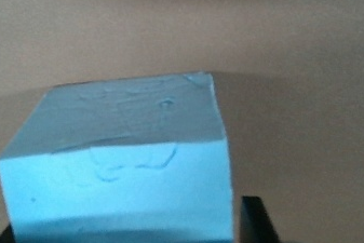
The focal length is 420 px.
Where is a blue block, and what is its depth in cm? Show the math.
Position in the image: (121, 184)
Edges: (8, 214), (233, 194)
Size in pixels = √((233 - 8)² + (214 - 194)²) = 226 px
Actual size ≈ 5.8 cm
Distance from the camera = focal length × actual size / size in pixels = 420 × 5.8 / 226 = 10.8 cm
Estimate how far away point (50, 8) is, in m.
0.15
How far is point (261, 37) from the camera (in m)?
0.15
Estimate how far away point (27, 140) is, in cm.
11.2
